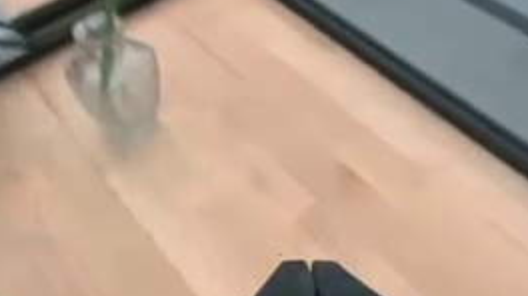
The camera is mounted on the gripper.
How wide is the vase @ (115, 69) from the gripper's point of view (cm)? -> 8.6 cm
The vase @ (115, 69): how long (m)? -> 0.126 m
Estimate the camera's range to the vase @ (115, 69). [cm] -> 60.7 cm
